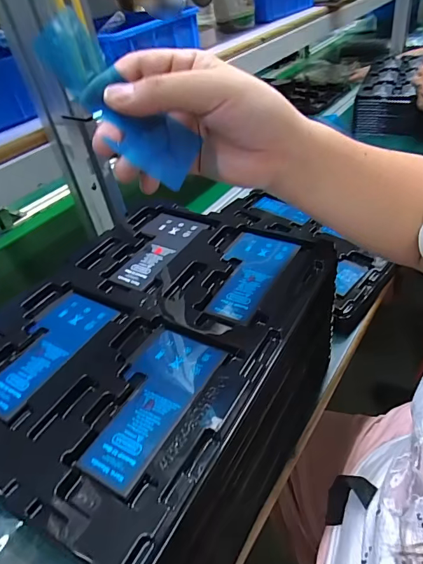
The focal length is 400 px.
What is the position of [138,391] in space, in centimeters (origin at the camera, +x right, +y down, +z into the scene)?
(-4.5, 6.9, 26.1)

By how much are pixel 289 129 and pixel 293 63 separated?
1.166 metres

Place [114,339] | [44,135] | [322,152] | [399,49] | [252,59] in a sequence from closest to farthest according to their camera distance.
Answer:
[322,152] < [114,339] < [44,135] < [252,59] < [399,49]

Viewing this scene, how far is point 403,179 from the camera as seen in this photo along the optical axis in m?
0.305

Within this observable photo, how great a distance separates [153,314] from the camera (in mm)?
308

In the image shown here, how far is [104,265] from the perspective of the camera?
36.8 centimetres

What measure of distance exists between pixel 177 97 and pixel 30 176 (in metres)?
0.287

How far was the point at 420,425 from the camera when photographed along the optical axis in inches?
10.16

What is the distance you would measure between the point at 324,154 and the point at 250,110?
6.5 centimetres

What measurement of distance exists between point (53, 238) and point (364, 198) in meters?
0.579

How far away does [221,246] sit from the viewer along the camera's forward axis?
36.2 cm

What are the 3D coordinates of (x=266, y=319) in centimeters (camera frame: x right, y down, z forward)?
(4.1, 2.8, 29.5)

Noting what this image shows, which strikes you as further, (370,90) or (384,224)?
(370,90)

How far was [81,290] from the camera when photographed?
0.345 metres

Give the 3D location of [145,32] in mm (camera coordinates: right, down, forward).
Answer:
(-82, -314, 507)

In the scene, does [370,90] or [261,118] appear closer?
[261,118]

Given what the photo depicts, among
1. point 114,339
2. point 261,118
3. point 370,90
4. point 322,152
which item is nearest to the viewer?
point 261,118

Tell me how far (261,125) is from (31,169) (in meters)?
0.312

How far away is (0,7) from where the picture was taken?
0.374 metres

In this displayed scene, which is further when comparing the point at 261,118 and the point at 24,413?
the point at 24,413

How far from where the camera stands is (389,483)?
31.6 cm

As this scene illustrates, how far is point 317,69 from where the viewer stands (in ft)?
4.197

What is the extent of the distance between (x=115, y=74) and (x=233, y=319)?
0.574 feet
